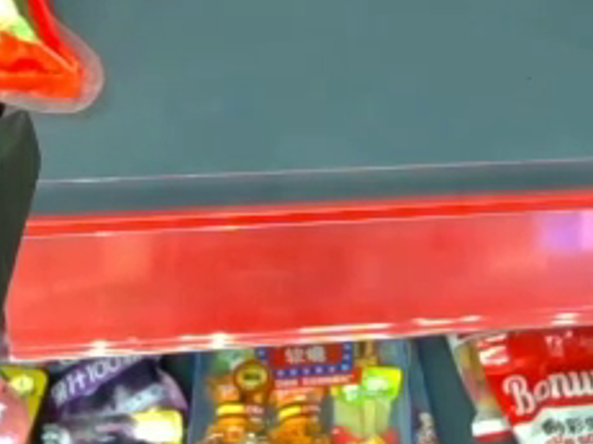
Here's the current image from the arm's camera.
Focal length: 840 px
Of pixel (399, 435) and pixel (293, 106), the camera is farther from pixel (399, 435).
The distance of pixel (388, 147) from pixel (399, 435) is about 0.379m.
Measured from the camera, pixel (286, 139) is 0.239m away.
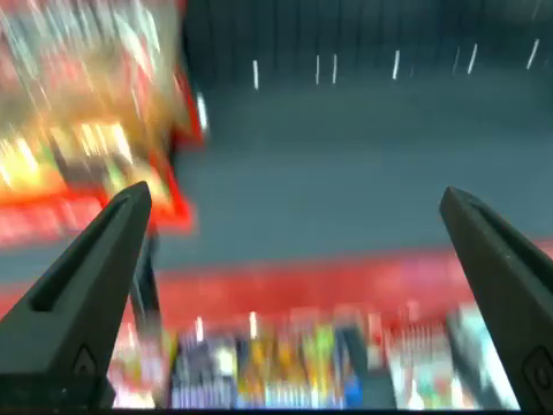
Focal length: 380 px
Of pixel (131, 325) and pixel (355, 180), the camera is farther from pixel (355, 180).
The distance of pixel (425, 149) from pixel (346, 95) is about 0.133m.
Measured from the camera, pixel (182, 130) is 0.370m away.
